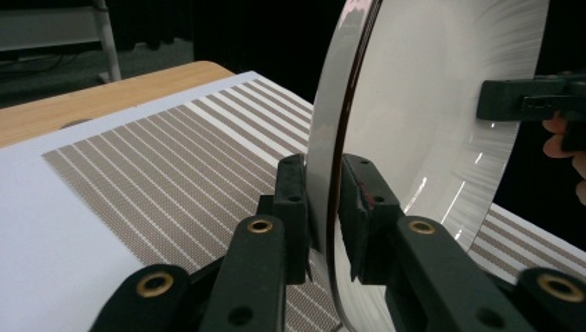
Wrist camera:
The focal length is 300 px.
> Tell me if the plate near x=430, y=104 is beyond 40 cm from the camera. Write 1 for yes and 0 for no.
0
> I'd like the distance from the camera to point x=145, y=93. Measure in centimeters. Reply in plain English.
Around 39.4 cm.
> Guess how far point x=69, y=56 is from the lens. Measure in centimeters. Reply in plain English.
Close to 168.1 cm.
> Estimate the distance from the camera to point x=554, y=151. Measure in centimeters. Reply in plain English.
Around 19.9 cm.
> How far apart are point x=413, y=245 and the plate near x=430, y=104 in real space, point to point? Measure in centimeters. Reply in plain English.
roughly 13.7 cm
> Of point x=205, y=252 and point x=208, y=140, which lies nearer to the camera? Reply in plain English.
Point x=205, y=252, it seems.
